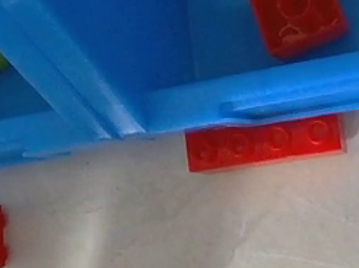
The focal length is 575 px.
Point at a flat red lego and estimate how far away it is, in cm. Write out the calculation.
Pixel: (264, 142)
Edges: (188, 153), (345, 134)
Apparent size = sqrt((345 - 188)^2 + (153 - 134)^2) = 158 px
True size: about 6.4 cm
Distance = focal length * true size / apparent size = 575 * 6.4 / 158 = 23.3 cm
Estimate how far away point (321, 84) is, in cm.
18.8
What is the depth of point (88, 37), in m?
0.173
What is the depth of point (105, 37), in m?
0.183
